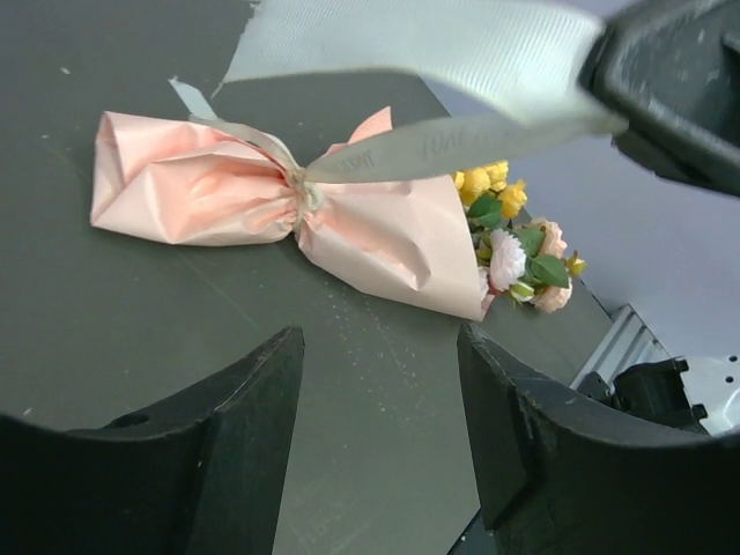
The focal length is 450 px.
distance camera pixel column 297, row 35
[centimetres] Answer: approximately 10.6 cm
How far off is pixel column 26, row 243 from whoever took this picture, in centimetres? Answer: approximately 35.0 cm
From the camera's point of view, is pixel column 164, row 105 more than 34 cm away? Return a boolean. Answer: true
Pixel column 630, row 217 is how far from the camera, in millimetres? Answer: approximately 722 mm
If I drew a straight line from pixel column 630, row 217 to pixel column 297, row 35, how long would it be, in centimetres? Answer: approximately 75.2 cm
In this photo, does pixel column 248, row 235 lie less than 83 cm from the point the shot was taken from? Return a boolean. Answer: true
